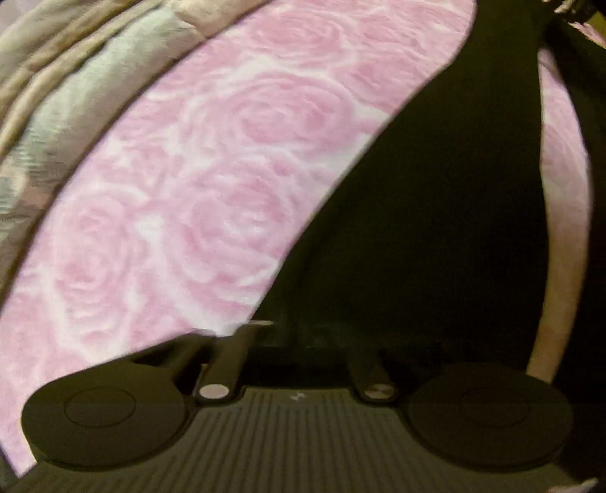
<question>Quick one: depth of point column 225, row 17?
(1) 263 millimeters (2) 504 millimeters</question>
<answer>(1)</answer>
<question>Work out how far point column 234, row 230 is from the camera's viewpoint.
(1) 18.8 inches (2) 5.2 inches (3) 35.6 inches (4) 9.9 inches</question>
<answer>(4)</answer>
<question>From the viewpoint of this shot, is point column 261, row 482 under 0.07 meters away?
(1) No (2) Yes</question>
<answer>(2)</answer>
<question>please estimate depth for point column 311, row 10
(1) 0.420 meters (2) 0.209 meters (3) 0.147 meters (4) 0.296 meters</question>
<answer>(4)</answer>
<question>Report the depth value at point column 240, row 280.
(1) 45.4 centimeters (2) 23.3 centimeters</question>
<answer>(2)</answer>
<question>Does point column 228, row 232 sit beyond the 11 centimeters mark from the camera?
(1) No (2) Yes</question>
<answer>(2)</answer>
